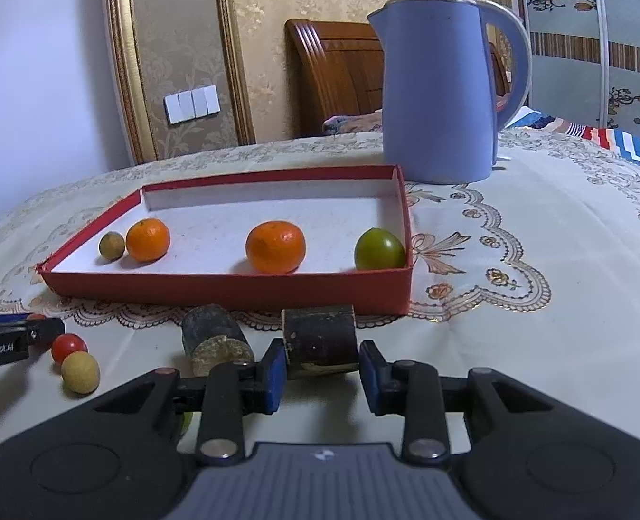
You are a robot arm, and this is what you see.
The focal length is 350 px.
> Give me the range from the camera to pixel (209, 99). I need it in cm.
Approx. 98.5 cm.
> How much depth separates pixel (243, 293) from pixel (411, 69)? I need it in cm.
Approx. 13.8 cm.
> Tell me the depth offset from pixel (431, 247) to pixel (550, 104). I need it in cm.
Approx. 236.9 cm.
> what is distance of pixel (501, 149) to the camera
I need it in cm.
Approx. 50.5 cm.
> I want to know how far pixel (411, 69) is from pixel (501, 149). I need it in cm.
Approx. 24.8 cm.
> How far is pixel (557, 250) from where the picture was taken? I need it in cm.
Approx. 24.4 cm.
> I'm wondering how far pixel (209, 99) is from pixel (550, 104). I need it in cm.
Approx. 320.7 cm.
